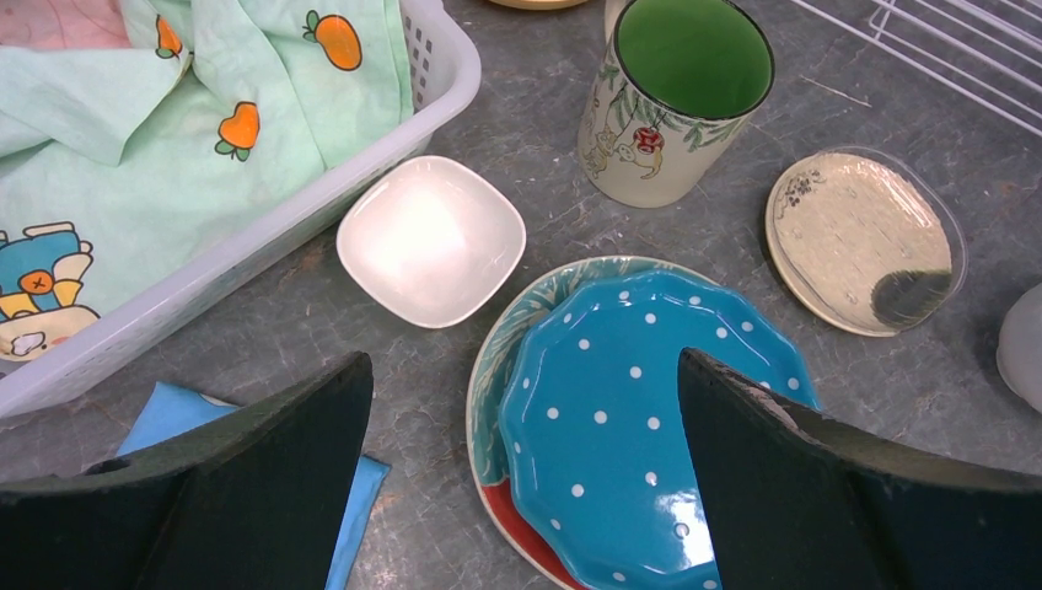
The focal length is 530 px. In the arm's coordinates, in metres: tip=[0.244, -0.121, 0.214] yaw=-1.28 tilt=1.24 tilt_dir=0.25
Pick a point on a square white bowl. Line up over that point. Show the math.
Square white bowl: at (431, 228)
Spot straight below the gripper: (490, 431)
Offset right in the picture ≈ -0.041 m
Offset up in the picture ≈ 0.130 m
Picture right, in the arm's axes = (cos(yaw), sin(yaw)) = (cos(-1.28), sin(-1.28)) = (0.287, -0.958)
Picture up, in the arm's axes = (-sin(yaw), cos(yaw)) = (0.958, 0.287)
Move = offset right · picture right + offset up · picture up = -0.041 · (0.287, -0.958) + 0.130 · (0.958, 0.287) = (0.113, 0.077) m
Target = tip + move = (0.244, -0.121) + (0.113, 0.077) = (0.357, -0.044) m
Distance to move = √(0.113² + 0.077²) = 0.137 m
Lined up to begin with (within 0.02 m)? 0.137 ≥ 0.02, so no
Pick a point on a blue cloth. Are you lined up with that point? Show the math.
Blue cloth: at (178, 411)
Spot straight below the gripper: (490, 431)
Offset right in the picture ≈ -0.182 m
Offset up in the picture ≈ 0.011 m
Picture right, in the arm's axes = (cos(yaw), sin(yaw)) = (cos(-1.28), sin(-1.28)) = (0.287, -0.958)
Picture up, in the arm's axes = (-sin(yaw), cos(yaw)) = (0.958, 0.287)
Move = offset right · picture right + offset up · picture up = -0.182 · (0.287, -0.958) + 0.011 · (0.958, 0.287) = (-0.042, 0.178) m
Target = tip + move = (0.244, -0.121) + (-0.042, 0.178) = (0.202, 0.057) m
Distance to move = √((-0.042)² + 0.178²) = 0.183 m
Lined up (within 0.02 m)? 0.183 ≥ 0.02, so no
